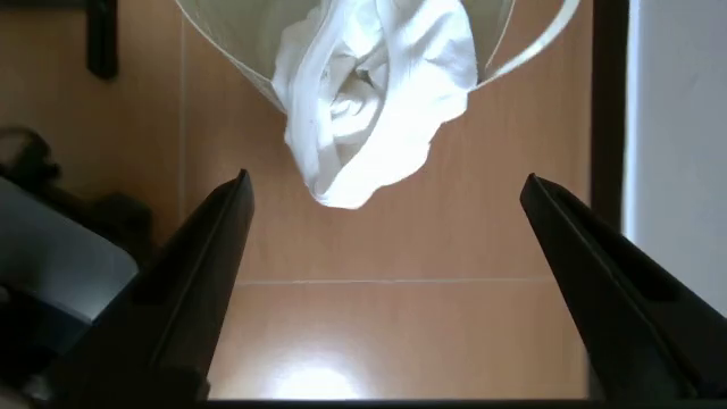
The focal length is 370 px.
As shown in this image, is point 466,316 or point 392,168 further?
point 466,316

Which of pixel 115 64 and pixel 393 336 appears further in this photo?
pixel 393 336

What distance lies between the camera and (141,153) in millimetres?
654

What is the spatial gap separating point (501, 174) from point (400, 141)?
19.10 inches

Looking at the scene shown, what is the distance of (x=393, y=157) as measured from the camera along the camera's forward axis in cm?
37.2

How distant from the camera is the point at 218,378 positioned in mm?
685

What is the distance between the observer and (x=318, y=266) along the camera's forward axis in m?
0.72

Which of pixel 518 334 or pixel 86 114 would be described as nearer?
pixel 86 114

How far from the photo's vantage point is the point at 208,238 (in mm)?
108

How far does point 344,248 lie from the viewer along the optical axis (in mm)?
732

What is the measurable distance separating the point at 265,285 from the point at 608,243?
66.4 cm

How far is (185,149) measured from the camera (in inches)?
26.20

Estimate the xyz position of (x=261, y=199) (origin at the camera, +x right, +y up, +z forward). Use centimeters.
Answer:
(-19.2, 1.2, 69.2)

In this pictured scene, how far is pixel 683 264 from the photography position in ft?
1.79

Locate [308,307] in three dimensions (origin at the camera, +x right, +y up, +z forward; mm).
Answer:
(-109, -198, 723)

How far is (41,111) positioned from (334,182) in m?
0.59

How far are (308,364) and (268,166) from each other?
392 mm

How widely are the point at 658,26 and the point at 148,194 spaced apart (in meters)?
0.95

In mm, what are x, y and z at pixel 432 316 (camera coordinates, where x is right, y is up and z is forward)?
(141, -231, 775)

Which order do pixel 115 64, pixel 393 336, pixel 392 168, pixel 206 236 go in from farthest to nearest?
pixel 393 336, pixel 115 64, pixel 392 168, pixel 206 236

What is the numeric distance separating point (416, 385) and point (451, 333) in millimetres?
130

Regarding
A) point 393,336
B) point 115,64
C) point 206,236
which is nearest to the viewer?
point 206,236

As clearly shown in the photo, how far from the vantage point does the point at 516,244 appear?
2.619 feet
